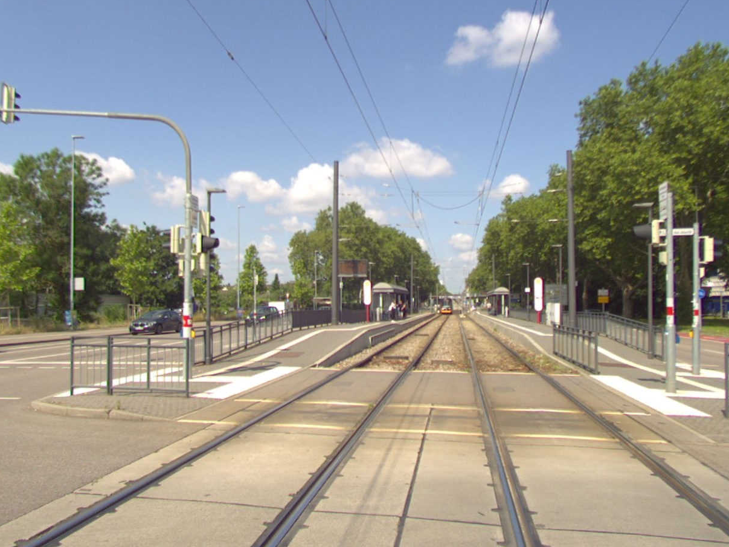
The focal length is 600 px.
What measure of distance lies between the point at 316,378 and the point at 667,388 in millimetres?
6740

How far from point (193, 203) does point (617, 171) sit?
36.8 meters

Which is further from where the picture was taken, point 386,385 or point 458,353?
point 458,353

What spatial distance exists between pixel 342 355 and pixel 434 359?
2953 millimetres

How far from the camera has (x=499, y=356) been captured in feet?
68.9

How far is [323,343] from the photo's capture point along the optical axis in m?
20.4

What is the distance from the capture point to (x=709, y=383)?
12977 mm

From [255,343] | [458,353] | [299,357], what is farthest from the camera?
[458,353]

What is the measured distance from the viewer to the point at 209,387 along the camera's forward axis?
11020 millimetres

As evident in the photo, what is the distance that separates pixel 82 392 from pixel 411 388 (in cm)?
601

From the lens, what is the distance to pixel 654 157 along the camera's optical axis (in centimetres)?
4086

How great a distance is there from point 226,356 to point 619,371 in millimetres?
10559

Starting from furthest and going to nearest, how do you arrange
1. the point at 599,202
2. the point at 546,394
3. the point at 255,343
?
the point at 599,202, the point at 255,343, the point at 546,394

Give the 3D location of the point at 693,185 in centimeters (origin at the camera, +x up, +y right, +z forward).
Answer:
(646, 2486, 4780)

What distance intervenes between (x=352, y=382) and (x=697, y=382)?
23.4 feet

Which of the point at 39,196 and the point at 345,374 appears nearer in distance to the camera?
the point at 345,374

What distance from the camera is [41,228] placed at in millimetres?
53719

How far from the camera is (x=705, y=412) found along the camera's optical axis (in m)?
8.78

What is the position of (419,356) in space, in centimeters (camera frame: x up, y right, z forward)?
(-263, 175, 1959)

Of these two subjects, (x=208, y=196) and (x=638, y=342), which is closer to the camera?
(x=208, y=196)

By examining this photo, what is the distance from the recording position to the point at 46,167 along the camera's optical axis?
178 ft

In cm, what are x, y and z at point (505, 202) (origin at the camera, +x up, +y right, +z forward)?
(789, 1610, 7071)

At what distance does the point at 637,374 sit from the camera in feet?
46.6
